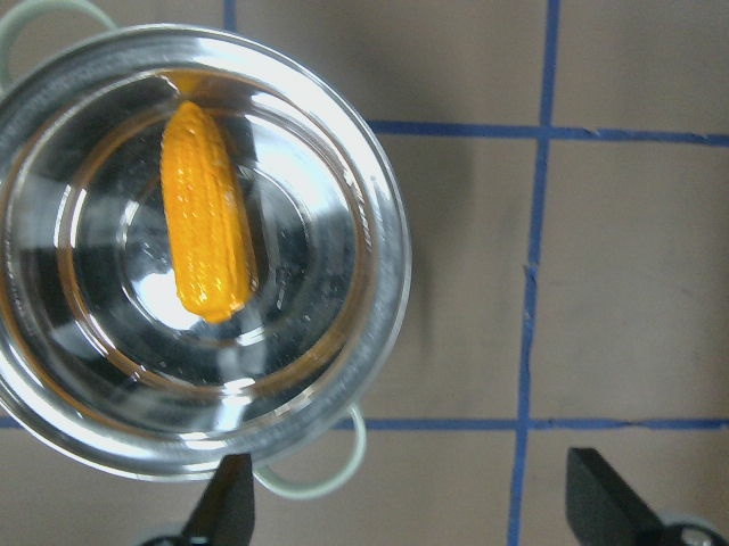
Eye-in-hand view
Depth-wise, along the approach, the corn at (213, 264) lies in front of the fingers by 158 millimeters.
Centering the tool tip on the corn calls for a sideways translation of 104 millimeters to the left.
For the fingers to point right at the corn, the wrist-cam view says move up.
